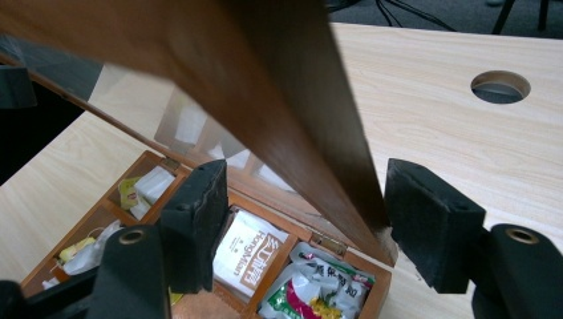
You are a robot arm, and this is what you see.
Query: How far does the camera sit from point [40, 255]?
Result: Approximately 0.326m
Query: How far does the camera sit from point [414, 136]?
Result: Approximately 0.285m
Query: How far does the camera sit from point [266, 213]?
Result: Approximately 0.219m
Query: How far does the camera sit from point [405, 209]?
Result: Approximately 0.081m
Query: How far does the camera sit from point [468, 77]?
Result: Approximately 0.309m
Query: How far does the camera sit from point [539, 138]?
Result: Approximately 0.250m
